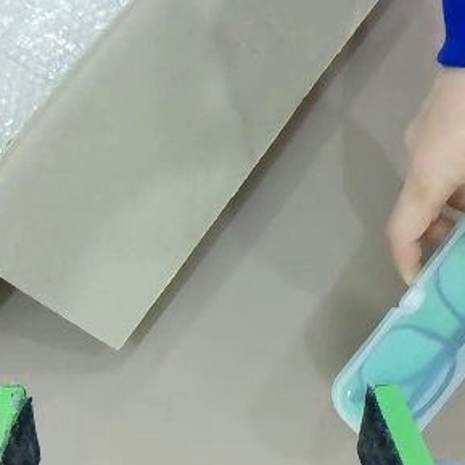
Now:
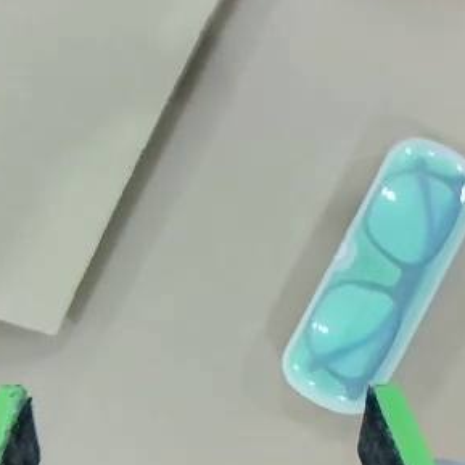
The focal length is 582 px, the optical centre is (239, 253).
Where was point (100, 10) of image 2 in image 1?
[223, 66]
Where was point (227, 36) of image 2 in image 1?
[316, 115]
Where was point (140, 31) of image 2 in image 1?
[252, 93]
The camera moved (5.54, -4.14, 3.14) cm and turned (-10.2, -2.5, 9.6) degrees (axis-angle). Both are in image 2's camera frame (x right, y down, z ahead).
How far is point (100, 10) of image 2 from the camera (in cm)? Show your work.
Same point in image 1: (223, 66)
Lens distortion: too large to triangulate
Depth by eye ≈ 28.8 cm
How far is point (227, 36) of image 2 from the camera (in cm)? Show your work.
Same point in image 1: (316, 115)
Lens distortion: too large to triangulate
Depth by eye ≈ 34.1 cm
